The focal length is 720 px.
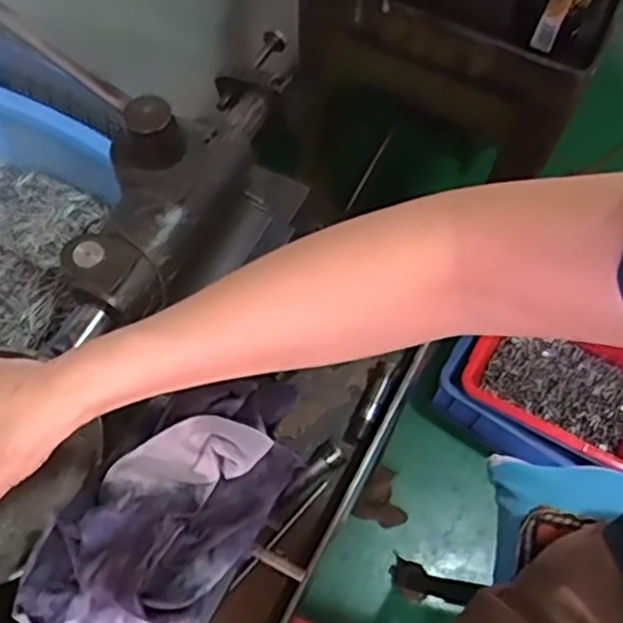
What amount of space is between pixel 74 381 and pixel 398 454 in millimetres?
1047

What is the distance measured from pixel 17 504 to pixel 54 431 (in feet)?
0.423

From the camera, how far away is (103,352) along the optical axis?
345mm

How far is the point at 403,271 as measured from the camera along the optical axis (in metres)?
0.315

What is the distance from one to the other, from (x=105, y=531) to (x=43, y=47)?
30.3 cm

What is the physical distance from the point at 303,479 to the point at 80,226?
312mm

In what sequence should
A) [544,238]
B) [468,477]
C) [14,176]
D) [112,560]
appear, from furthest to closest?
[468,477] → [14,176] → [112,560] → [544,238]

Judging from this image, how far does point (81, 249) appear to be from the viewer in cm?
43.1

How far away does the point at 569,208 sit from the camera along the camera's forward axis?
0.936 ft

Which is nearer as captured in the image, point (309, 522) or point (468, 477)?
point (309, 522)

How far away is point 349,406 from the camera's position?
659 mm

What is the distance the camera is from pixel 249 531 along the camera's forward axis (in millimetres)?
411

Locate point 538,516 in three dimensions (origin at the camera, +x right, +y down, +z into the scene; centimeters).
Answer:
(17.9, 16.2, 56.9)

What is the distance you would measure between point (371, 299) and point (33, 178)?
0.499 m

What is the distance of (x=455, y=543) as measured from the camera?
127.7 centimetres

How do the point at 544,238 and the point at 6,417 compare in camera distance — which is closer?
the point at 544,238

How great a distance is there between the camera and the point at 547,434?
1.197 m

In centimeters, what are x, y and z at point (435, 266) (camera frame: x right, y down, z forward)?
(5.4, -2.0, 31.1)

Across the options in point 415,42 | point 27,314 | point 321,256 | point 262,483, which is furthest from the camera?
point 415,42

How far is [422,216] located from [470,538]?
1078 mm

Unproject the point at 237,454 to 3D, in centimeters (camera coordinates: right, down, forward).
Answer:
(-4.1, 7.9, 39.7)

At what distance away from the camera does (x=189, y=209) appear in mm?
463

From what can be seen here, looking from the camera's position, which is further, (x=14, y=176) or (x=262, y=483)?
(x=14, y=176)
